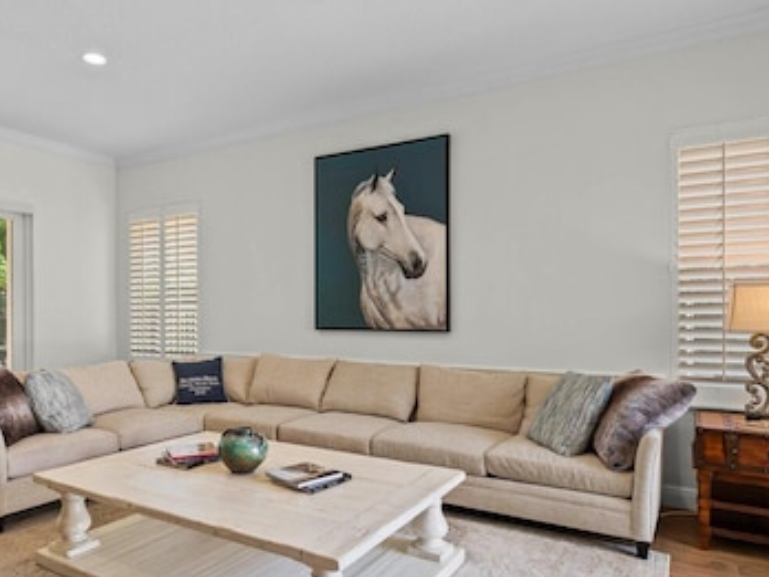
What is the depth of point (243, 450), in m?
2.641
